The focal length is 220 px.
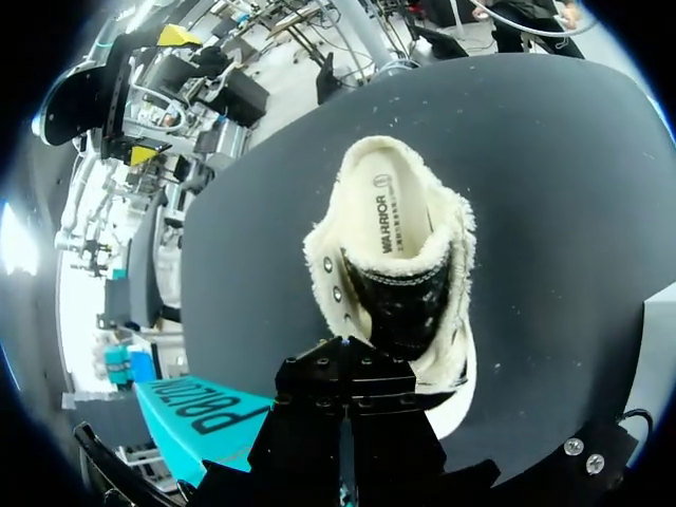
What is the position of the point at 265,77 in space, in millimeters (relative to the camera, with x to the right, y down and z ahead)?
(-996, -2286, 1972)

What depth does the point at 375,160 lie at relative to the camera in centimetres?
18.3

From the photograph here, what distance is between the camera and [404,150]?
160 mm

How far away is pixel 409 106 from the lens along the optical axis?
212mm

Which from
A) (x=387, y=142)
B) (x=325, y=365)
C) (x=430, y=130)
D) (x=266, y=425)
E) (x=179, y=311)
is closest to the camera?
(x=266, y=425)

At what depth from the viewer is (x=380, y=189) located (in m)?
0.19

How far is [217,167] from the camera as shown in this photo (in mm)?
1600

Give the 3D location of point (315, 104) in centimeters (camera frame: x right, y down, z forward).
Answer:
(-22.6, -118.5, 139.1)

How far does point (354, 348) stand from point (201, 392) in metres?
0.34

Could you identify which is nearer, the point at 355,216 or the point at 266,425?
the point at 266,425

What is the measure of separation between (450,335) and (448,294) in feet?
0.07

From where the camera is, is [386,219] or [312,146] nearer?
[386,219]

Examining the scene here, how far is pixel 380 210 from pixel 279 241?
14.6 centimetres

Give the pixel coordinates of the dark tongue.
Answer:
[400,301]

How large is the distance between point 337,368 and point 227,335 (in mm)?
309

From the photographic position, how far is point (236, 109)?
152.9cm

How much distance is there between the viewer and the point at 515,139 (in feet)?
0.49

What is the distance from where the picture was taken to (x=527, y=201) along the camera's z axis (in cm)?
14.5
